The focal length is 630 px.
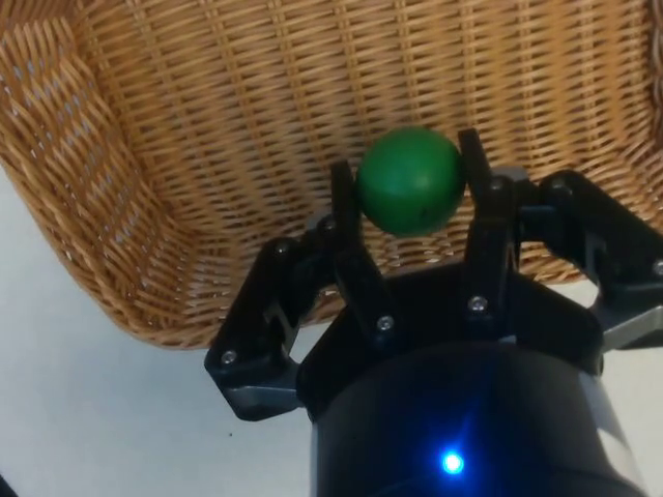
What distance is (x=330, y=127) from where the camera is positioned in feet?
0.96

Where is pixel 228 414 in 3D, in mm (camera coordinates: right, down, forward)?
(-71, 105, 429)

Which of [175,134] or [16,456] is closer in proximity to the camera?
[175,134]

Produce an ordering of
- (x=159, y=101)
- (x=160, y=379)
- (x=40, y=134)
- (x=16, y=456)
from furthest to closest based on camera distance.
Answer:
(x=16, y=456) > (x=160, y=379) > (x=159, y=101) > (x=40, y=134)

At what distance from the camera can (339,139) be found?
29.6cm

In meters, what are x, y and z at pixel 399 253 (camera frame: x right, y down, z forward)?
(0.031, -0.003, 0.297)

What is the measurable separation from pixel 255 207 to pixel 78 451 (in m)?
0.26

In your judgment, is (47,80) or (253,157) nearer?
(47,80)

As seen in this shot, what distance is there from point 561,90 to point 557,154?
0.03 meters

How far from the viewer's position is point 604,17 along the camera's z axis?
0.27 m

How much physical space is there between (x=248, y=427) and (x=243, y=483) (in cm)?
6.1

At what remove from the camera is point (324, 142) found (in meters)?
0.30

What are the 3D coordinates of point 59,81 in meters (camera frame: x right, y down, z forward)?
(-0.115, -0.075, 0.268)

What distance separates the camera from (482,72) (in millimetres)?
280

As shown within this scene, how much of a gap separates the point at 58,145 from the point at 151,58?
55 mm

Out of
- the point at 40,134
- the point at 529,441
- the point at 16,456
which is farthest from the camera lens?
the point at 16,456

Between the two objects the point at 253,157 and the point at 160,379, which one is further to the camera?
the point at 160,379

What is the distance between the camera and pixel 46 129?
26.3 cm

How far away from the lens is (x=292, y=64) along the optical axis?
278 millimetres

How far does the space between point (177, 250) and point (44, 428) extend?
8.23 inches

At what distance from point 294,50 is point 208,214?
0.09 metres

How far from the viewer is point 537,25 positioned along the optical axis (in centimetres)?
26.8

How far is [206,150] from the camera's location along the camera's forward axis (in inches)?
11.87
